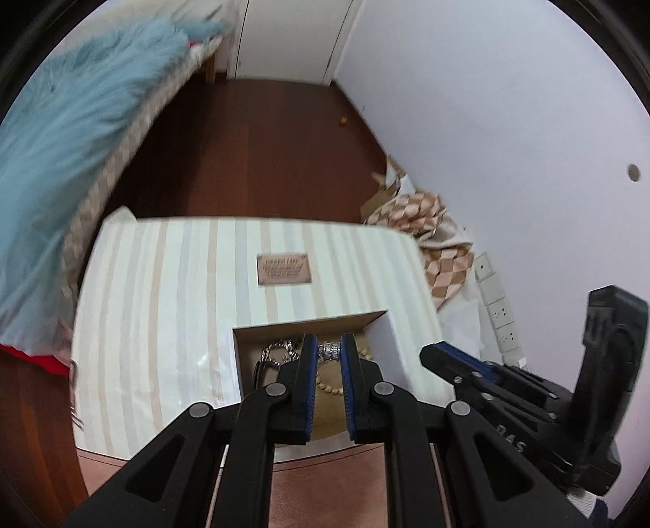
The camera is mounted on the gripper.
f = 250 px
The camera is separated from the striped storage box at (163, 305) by 10.9 inches.
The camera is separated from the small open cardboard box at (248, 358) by 11.0 inches.
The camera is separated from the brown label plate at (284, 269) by 13.9 inches.
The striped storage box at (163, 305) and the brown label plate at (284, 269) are 7.1 inches apart.
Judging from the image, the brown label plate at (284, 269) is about 3.0 inches long.
